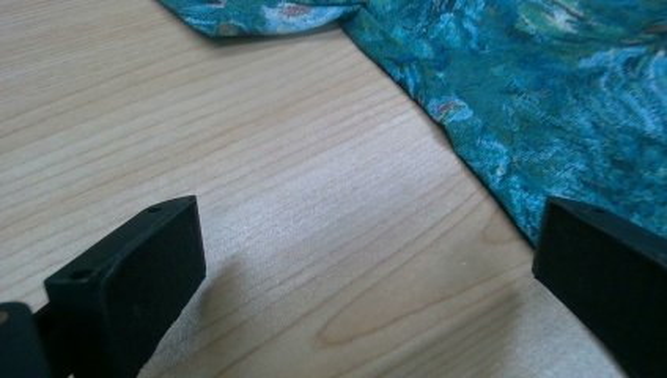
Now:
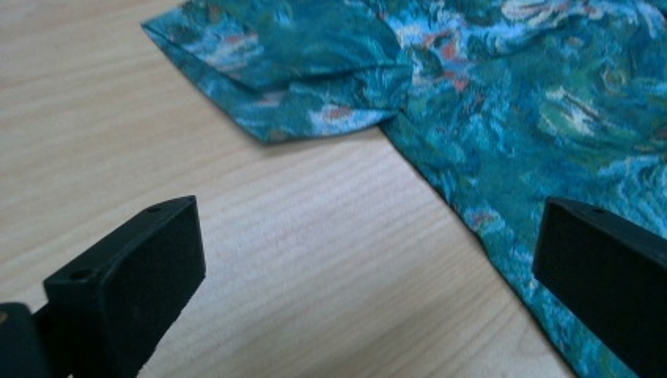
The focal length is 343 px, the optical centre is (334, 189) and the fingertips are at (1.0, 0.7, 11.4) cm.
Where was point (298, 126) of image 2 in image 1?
[250, 21]
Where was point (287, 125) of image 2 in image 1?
[237, 18]
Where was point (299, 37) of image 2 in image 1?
out of view
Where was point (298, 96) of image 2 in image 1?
out of view
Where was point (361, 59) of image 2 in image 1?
out of view
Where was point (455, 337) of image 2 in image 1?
[412, 226]
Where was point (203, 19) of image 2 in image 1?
out of view
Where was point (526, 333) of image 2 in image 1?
[491, 221]
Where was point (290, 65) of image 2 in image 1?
out of view
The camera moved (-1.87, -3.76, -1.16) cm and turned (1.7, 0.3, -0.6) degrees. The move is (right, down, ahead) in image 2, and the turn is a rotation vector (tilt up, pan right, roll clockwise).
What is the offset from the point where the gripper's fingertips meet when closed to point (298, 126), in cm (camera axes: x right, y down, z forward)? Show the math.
In image 1: (250, 21)
Lens distortion: small
Corrected for the turn = (250, 21) rotated by (-1.7, -0.3, 0.6) degrees = (251, 32)
Shift in y = 32 − 126 = -94 px
Pixels from centre = 32 − 189 = -157 px
Depth = (focal length × move down − pixels from centre × move ahead) / shift = (343 × (-3.76) − (-157) × (-1.16)) / (-94) = (-1289.68 − 182.12) / (-94) = -1471.8 / (-94) = 15.7 cm
Right of the camera = (x − centre x) × depth / focal length = (298 − 334) × 15.7 / 343 = -1.6 cm
Down from the camera = (y − centre y) × depth / focal length = (126 − 189) × 15.7 / 343 = -2.9 cm
Offset = (right, down, depth) − fingertips = (-1.6, -2.9, 15.7) − (1.0, 0.7, 11.4) = (-2.6, -3.6, 4.3) cm
Is that point where the fingertips would close? no
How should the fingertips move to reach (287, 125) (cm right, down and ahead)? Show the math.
In image 1: (237, 18)
Lens distortion: small
Corrected for the turn = (237, 18) rotated by (-1.7, -0.3, 0.6) degrees = (238, 29)
Shift in y = 29 − 125 = -96 px
Pixels from centre = 29 − 189 = -160 px
Depth = (focal length × move down − pixels from centre × move ahead) / shift = (343 × (-3.76) − (-160) × (-1.16)) / (-96) = (-1289.68 − 185.6) / (-96) = -1475.28 / (-96) = 15.4 cm
Right of the camera = (x − centre x) × depth / focal length = (287 − 334) × 15.4 / 343 = -2.1 cm
Down from the camera = (y − centre y) × depth / focal length = (125 − 189) × 15.4 / 343 = -2.9 cm
Offset = (right, down, depth) − fingertips = (-2.1, -2.9, 15.4) − (1.0, 0.7, 11.4) = (-3.1, -3.6, 4.0) cm
Is that point where the fingertips would close? no
